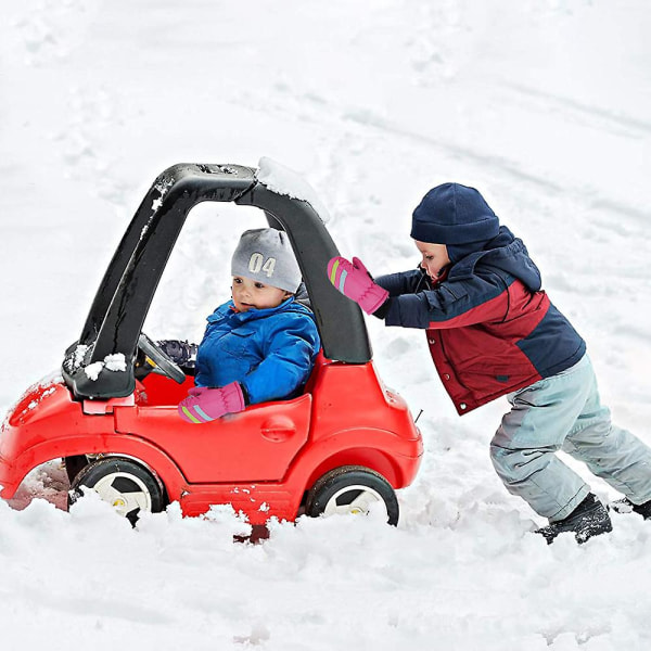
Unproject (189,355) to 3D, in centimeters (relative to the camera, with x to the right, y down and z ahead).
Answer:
(-48, 11, 666)

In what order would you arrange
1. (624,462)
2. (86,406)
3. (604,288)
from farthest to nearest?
(604,288)
(624,462)
(86,406)

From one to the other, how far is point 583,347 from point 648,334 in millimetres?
3457

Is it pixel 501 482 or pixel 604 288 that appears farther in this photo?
pixel 604 288

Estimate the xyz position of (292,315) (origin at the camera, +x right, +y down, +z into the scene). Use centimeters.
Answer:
(-10, -3, 573)

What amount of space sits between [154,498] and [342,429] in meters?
0.58

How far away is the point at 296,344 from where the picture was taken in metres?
5.56

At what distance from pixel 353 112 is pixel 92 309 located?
10.8 meters

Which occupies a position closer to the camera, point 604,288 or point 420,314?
point 420,314

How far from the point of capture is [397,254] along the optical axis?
10984 mm

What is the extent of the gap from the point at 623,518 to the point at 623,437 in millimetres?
417

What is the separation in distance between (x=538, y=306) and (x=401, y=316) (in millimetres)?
575

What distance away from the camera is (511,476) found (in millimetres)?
5836

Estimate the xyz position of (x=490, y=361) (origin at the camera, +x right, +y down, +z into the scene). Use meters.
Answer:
(0.51, 0.11, 5.75)

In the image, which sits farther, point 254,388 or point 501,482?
point 501,482

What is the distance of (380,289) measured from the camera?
205 inches

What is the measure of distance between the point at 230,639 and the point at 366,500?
46.9 inches

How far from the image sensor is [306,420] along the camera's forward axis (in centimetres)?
550

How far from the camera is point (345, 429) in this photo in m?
5.51

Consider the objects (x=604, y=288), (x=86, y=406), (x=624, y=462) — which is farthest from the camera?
(x=604, y=288)

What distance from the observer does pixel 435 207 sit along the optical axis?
548 cm

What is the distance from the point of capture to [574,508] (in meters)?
5.80

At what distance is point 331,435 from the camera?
5512mm
